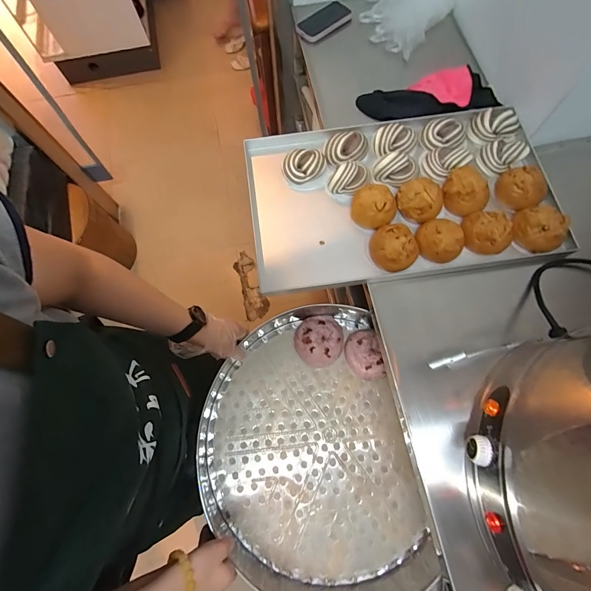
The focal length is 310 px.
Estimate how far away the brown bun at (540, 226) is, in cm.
58.2
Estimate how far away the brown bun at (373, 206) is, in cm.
59.9
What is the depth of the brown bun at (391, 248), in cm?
57.0
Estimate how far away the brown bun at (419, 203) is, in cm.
60.2
